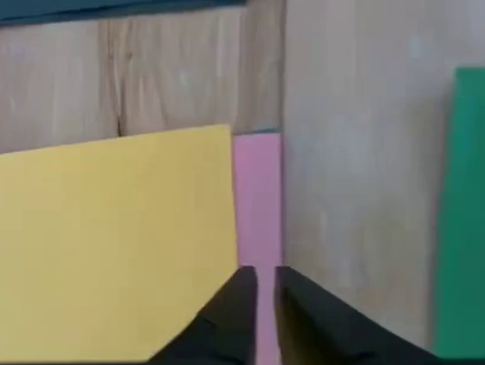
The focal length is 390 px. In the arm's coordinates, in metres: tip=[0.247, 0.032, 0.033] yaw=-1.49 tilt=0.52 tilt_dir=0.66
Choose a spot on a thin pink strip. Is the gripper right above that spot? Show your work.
Thin pink strip: pixel (257, 216)
Where the gripper would land: (293, 278)
Offset right in the picture ≈ -0.013 m
Offset up in the picture ≈ 0.024 m
Picture right, in the arm's axes = (cos(yaw), sin(yaw)) = (cos(-1.49), sin(-1.49)) = (0.081, -0.997)
Picture up, in the arm's axes = (-sin(yaw), cos(yaw)) = (0.997, 0.081)
Move = offset right × picture right + offset up × picture up = -0.013 × (0.081, -0.997) + 0.024 × (0.997, 0.081) = (0.023, 0.015) m
New position = tip + move = (0.247, 0.032) + (0.023, 0.015) = (0.270, 0.047) m
Distance to move = √(0.023² + 0.015²) = 0.027 m
Lined up (within 0.02 m)? 0.027 ≥ 0.02, so no
